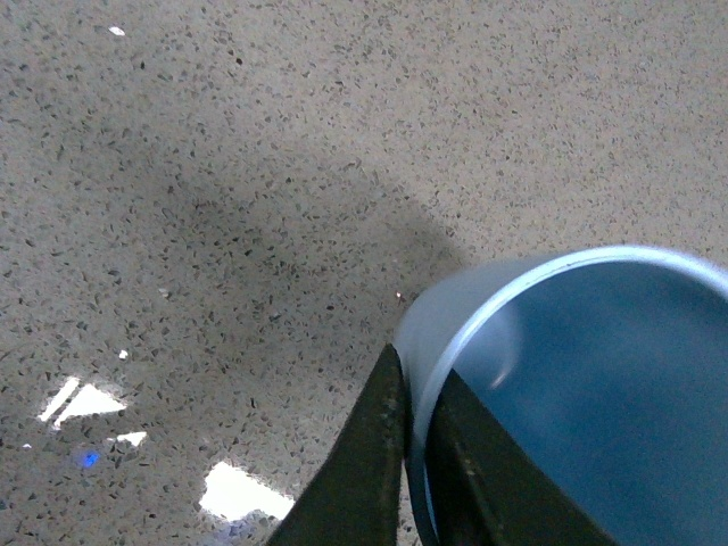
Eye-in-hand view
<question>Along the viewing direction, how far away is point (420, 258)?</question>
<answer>Approx. 19.9 centimetres</answer>
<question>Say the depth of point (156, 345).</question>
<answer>Approx. 15.7 centimetres</answer>
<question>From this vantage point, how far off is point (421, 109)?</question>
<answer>Approx. 20.7 centimetres</answer>
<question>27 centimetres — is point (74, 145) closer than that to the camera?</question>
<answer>Yes</answer>
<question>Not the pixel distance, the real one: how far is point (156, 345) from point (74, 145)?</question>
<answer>Approx. 7.3 centimetres</answer>
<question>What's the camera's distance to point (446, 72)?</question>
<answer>Approx. 21.5 centimetres</answer>
